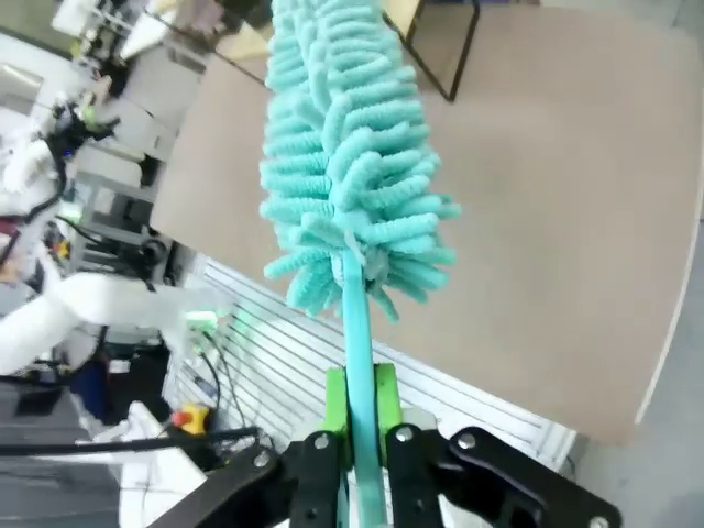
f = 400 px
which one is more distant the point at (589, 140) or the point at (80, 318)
That would be the point at (80, 318).
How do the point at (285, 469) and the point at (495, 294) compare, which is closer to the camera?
The point at (285, 469).
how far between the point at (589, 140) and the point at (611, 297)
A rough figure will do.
That's roughly 209 mm.
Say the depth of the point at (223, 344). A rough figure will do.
I'd say 987 mm.
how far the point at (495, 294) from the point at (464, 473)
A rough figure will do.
It's about 432 mm.
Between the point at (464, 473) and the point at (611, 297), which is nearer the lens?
The point at (464, 473) is closer to the camera.
